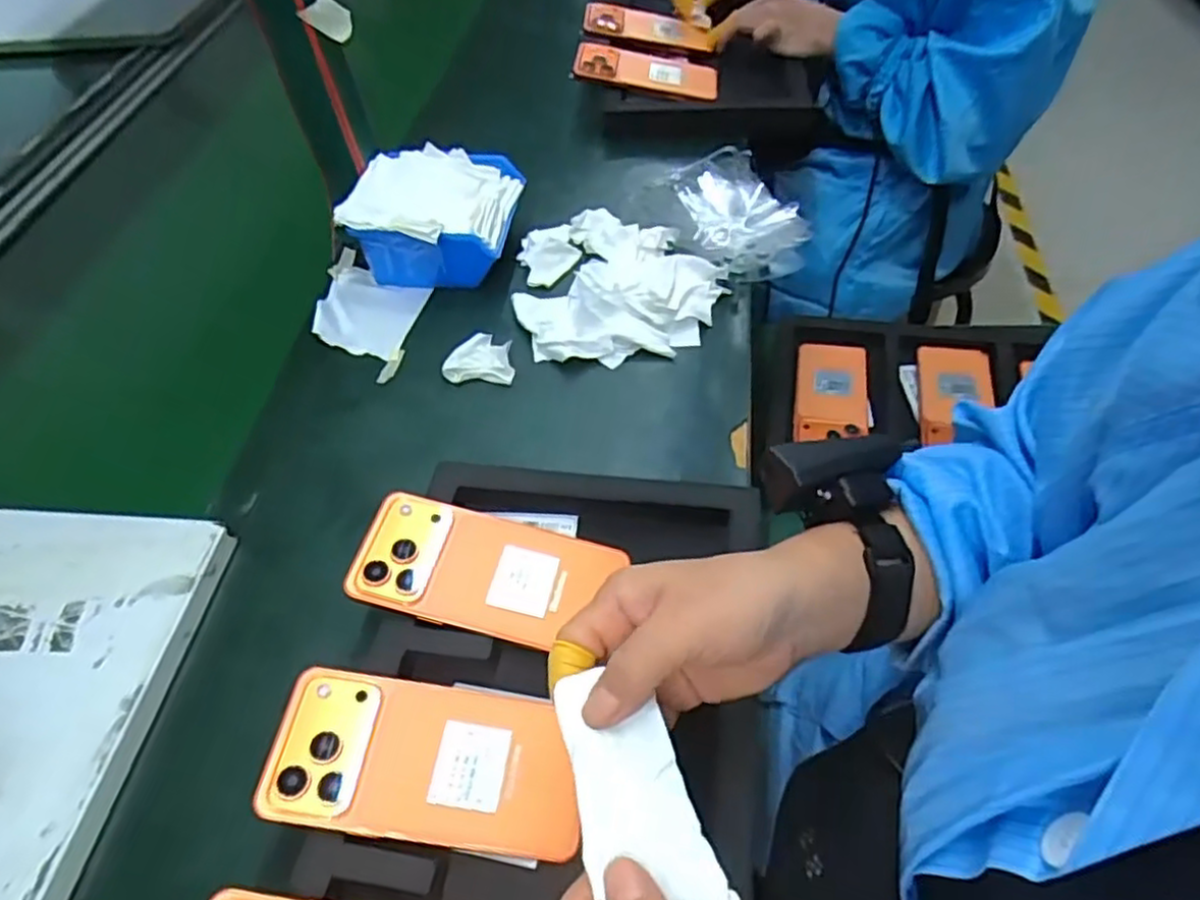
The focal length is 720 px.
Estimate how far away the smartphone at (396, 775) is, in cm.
37.3
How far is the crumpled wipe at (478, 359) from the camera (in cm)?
58.7
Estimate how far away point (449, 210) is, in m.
0.61
